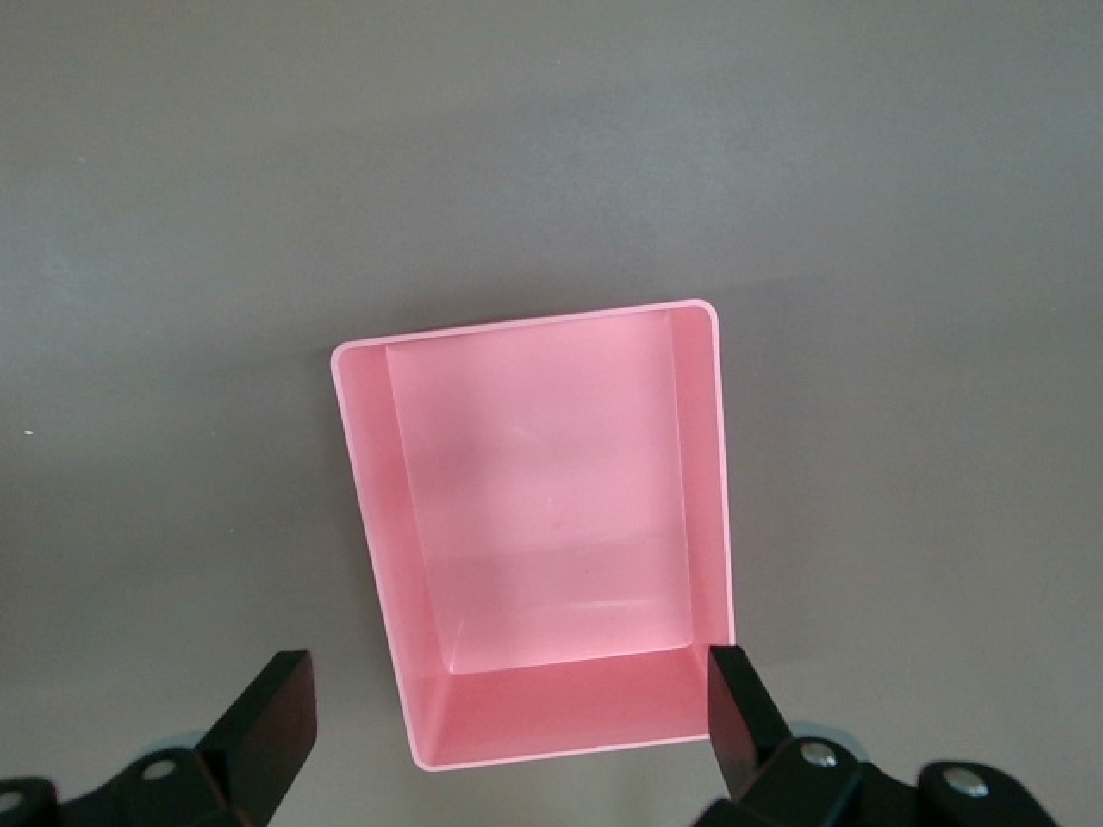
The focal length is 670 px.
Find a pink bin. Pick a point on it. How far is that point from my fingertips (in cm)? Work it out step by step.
Where the fingertips would meet: at (511, 658), depth ≈ 16.4 cm
Pink bin: at (552, 519), depth ≈ 54.6 cm
Forward = object depth − fingertip depth = 54.6 − 16.4 = 38.2 cm
Right of the fingertips ≈ 0.8 cm
Down from the fingertips ≈ 2.5 cm
Straight-line distance = √(forward² + right² + down²) = √(38.2² + 0.8² + 2.5²) = 38.3 cm
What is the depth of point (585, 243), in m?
0.49
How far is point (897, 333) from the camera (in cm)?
51.4
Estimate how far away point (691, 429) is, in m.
0.49
